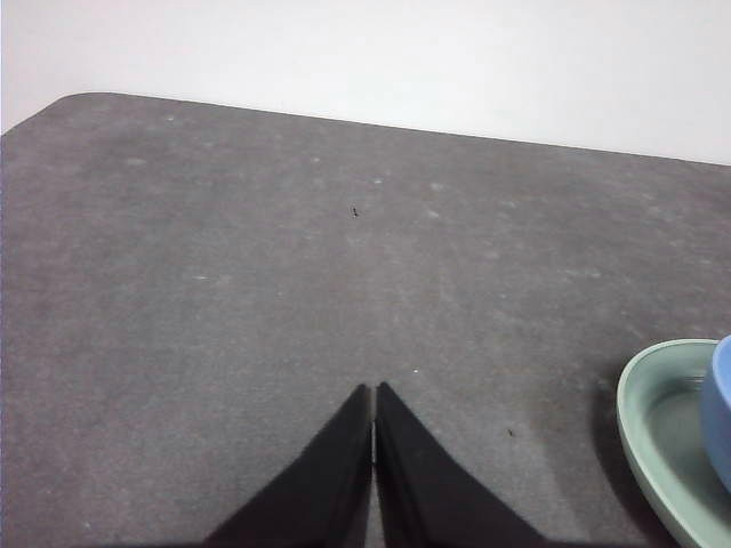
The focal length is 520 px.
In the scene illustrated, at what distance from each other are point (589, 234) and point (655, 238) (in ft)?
0.239

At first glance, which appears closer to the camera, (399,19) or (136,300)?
(136,300)

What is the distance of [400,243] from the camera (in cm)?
44.0

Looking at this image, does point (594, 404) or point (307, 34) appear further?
point (307, 34)

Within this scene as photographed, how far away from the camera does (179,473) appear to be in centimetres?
23.4

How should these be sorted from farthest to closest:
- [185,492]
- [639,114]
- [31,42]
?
1. [639,114]
2. [31,42]
3. [185,492]

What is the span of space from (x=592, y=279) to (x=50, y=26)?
0.659 m

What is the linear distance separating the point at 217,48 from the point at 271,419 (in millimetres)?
531

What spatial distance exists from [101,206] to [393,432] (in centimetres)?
40.1

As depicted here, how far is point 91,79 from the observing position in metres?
0.646

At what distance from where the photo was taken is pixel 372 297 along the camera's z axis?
1.207 feet

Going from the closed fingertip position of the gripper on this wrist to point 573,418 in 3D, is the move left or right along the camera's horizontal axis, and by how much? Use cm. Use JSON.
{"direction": "right", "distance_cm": 11.3}

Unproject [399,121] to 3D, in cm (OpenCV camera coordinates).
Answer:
(3.4, -20.9, 70.6)

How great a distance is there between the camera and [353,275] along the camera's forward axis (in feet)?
1.274

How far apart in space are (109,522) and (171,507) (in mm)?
24

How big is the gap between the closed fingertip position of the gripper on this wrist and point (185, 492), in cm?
14.7

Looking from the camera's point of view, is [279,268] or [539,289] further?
[539,289]

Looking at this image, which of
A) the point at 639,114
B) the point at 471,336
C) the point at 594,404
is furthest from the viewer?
the point at 639,114

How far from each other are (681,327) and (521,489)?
0.224 meters

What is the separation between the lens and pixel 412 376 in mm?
307

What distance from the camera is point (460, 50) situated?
2.170ft

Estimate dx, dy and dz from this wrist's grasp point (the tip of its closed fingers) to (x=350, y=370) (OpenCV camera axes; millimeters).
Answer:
(-15, 26, 180)

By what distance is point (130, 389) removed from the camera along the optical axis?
0.269 m

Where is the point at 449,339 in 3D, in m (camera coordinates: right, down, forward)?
(0.050, 0.043, 0.341)

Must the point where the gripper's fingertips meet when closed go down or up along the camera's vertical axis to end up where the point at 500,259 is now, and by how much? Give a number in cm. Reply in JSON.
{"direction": "up", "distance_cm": 4.3}

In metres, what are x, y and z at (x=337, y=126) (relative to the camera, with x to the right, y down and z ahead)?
(-0.048, -0.194, 0.678)

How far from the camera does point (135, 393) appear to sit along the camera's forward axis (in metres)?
0.267
